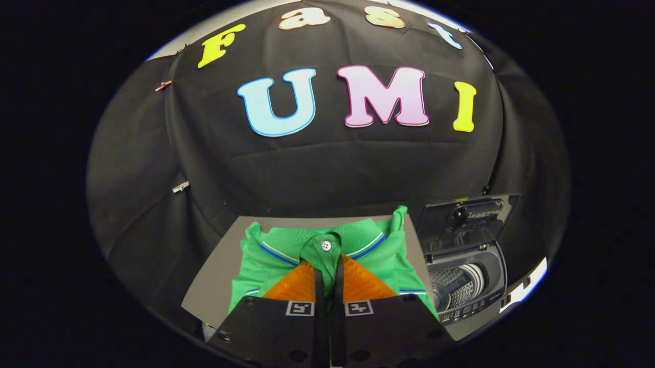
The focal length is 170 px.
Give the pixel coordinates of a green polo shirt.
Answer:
[279, 245]

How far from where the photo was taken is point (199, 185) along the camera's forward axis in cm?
73.7

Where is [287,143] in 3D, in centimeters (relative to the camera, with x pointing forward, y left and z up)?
(64.5, 17.8, 22.0)

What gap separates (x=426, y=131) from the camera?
595mm

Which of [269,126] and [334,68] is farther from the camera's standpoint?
[269,126]

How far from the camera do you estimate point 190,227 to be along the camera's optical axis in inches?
30.12

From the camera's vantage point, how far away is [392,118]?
1.903 feet

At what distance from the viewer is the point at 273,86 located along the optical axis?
0.49 metres

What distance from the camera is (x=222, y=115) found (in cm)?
54.0

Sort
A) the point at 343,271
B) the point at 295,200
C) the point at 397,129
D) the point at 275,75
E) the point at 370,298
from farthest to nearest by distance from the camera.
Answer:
the point at 295,200 → the point at 397,129 → the point at 275,75 → the point at 343,271 → the point at 370,298

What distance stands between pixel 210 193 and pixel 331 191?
689mm

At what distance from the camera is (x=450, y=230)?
0.34 meters

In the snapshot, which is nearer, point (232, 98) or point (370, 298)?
point (370, 298)

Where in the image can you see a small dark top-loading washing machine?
(479,302)

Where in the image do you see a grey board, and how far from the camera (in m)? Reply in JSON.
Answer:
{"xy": [215, 276], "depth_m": 0.186}

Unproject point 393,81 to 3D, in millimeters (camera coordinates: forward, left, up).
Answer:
(479, -243, 488)

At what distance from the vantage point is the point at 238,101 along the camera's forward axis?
512mm

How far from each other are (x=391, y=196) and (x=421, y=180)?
0.582ft

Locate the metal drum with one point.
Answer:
(453, 288)

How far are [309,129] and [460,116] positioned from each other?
696 millimetres

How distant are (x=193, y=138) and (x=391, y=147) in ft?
3.14
